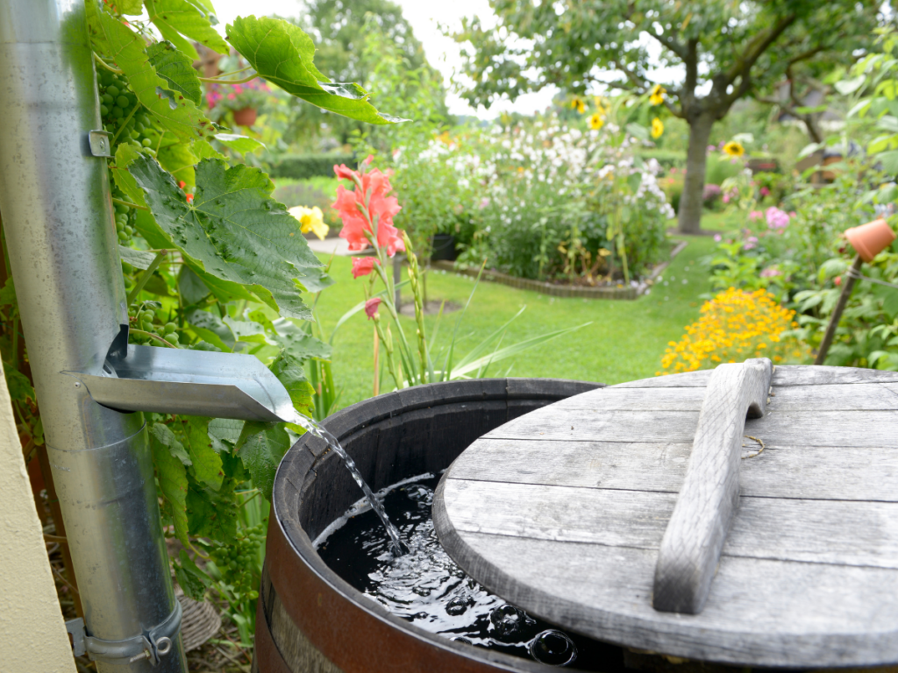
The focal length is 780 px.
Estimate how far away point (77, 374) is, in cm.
91.6
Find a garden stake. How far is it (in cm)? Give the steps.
Pixel: (838, 310)
Endpoints: (818, 364), (859, 255)
Apparent size = √((859 − 818)² + (364 − 255)²) = 116 px
Physical size ≈ 27.4 cm
Depth = focal length × physical size ÷ apparent size = 780 × 27.4 ÷ 116 = 184.2 cm
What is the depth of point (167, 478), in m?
1.013
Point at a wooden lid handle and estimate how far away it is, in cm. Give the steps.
Pixel: (709, 487)
Endpoints: (672, 611), (747, 360)
Apparent size = √((747 − 672)² + (611 − 360)²) = 262 px
Physical size ≈ 29.6 cm
Depth = focal length × physical size ÷ apparent size = 780 × 29.6 ÷ 262 = 88.1 cm
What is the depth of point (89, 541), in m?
0.942
